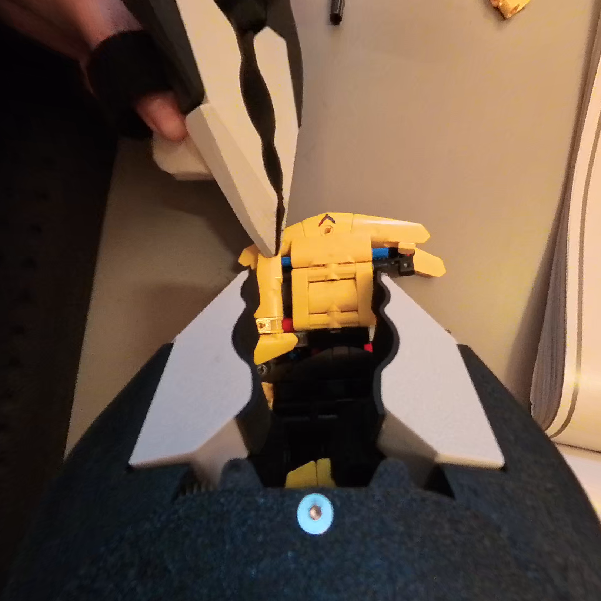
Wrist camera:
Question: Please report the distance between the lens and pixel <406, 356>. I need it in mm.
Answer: The camera is 84 millimetres from pixel <406, 356>.

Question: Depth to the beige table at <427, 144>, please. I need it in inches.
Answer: Close to 6.9 inches.

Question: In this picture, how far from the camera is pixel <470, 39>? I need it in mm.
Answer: Around 170 millimetres.

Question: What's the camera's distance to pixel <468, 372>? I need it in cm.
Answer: Looks like 7.7 centimetres.

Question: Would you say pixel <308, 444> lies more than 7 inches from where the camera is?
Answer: No.

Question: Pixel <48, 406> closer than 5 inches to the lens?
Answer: No.

